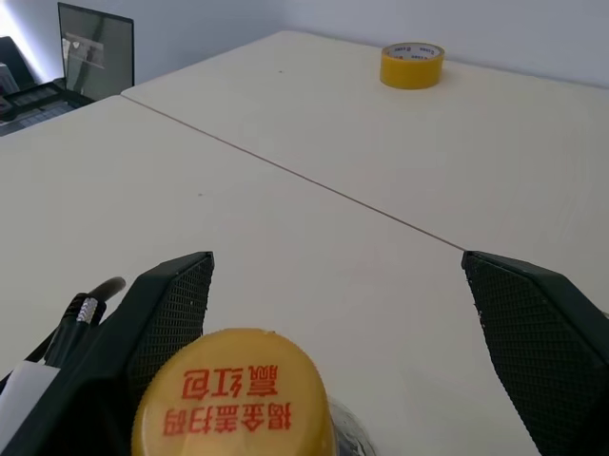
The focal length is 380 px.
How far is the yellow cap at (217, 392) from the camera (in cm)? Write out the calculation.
Real size ~ 2.9 cm
Edge pixels: (146, 392), (325, 392)
Size in pixels = 325 - 146 = 179 px
Distance = focal length * real size / size in pixels = 380 * 2.9 / 179 = 6.2 cm
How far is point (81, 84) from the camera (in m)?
0.856
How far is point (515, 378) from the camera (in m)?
0.078
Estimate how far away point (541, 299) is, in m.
0.070
